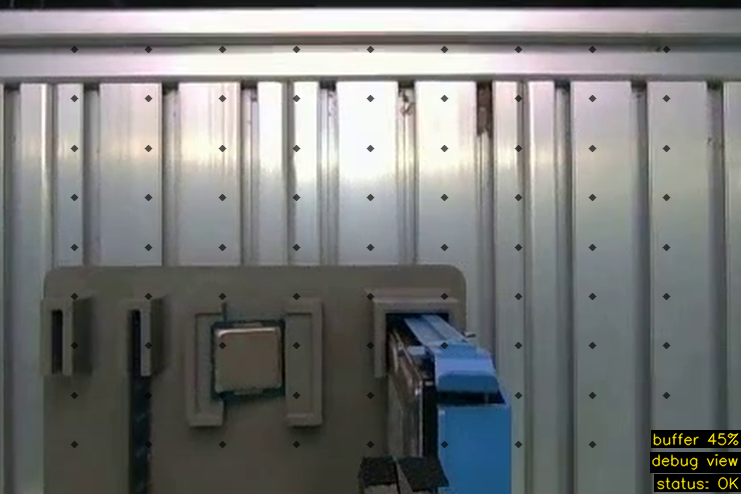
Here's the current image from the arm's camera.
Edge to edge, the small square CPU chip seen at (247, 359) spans 0.031 m.
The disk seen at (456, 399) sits 0.192 m from the camera.
